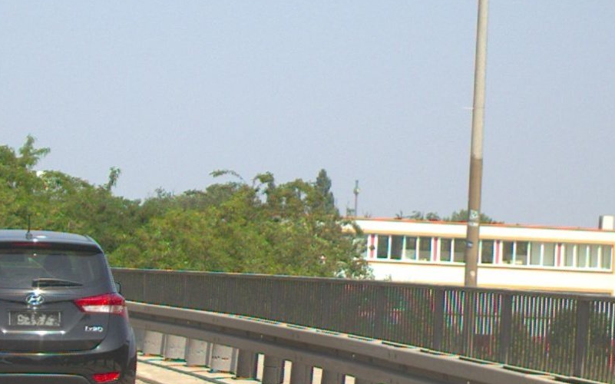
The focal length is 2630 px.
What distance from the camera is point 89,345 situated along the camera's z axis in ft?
67.5

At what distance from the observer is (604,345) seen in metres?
24.9

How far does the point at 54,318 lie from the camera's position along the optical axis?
809 inches

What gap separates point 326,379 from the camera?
24.2 m

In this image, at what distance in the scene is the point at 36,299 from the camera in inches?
807
